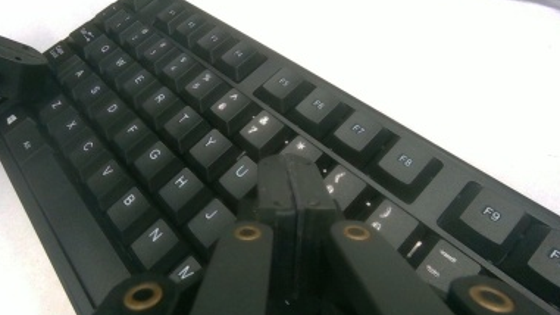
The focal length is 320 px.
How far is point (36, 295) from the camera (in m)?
0.13
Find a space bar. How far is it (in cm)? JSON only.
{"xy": [96, 264], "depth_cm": 11.3}
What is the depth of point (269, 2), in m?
0.20
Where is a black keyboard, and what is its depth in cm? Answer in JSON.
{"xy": [131, 155], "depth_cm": 13.4}
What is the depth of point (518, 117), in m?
0.13
